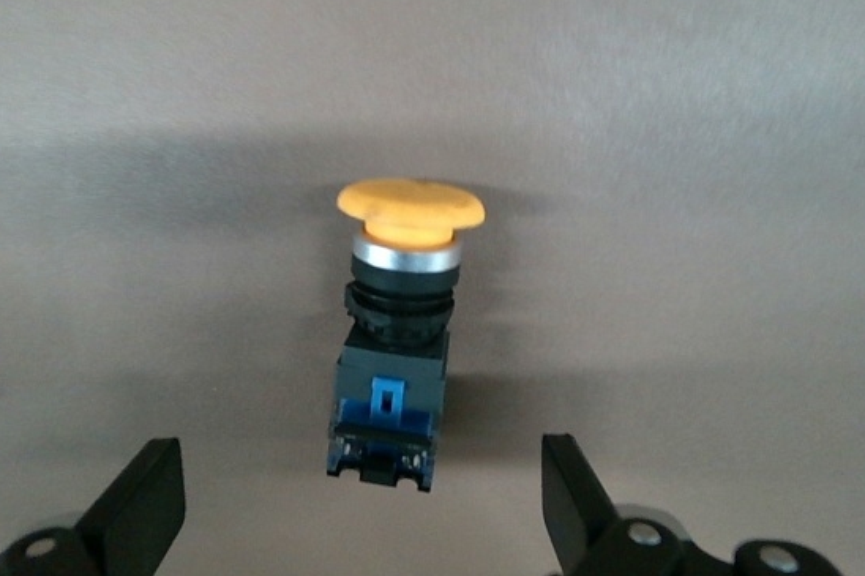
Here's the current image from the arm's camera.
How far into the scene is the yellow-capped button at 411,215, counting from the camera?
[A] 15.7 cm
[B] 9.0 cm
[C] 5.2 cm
A
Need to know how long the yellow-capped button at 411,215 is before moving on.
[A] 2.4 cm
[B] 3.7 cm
B
